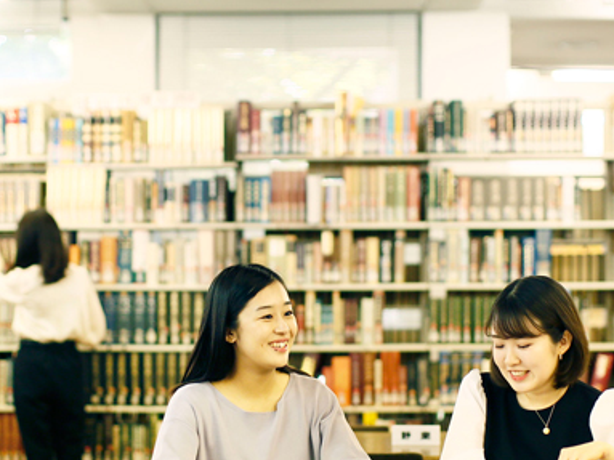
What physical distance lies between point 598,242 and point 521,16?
6.57ft

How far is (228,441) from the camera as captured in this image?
2117 mm

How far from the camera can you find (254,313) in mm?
2199

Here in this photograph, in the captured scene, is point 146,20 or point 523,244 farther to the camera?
point 146,20

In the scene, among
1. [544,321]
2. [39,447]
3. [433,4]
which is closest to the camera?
[544,321]

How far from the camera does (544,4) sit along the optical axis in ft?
20.0

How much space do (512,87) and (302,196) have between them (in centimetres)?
426

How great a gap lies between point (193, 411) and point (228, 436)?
11 cm

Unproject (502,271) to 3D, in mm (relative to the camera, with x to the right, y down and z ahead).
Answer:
(1092, 232, 4840)

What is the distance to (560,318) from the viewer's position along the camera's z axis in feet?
7.09

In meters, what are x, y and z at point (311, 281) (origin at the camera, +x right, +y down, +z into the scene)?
(0.03, 0.29, 4.88)

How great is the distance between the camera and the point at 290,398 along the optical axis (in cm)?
219

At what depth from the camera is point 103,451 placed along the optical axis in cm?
490

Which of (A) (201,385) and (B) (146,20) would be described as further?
(B) (146,20)

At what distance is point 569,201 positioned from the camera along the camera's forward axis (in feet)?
15.8

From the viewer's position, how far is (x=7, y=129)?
203 inches

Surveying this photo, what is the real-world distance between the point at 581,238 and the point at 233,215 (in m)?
1.98

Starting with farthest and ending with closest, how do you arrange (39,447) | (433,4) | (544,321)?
(433,4), (39,447), (544,321)

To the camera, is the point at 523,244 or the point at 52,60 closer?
the point at 523,244

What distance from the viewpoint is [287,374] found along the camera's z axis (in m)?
2.31

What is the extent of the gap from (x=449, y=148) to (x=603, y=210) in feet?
3.07

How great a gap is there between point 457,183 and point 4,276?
247 centimetres

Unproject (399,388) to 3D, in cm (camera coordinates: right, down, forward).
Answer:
(52, 89, 483)
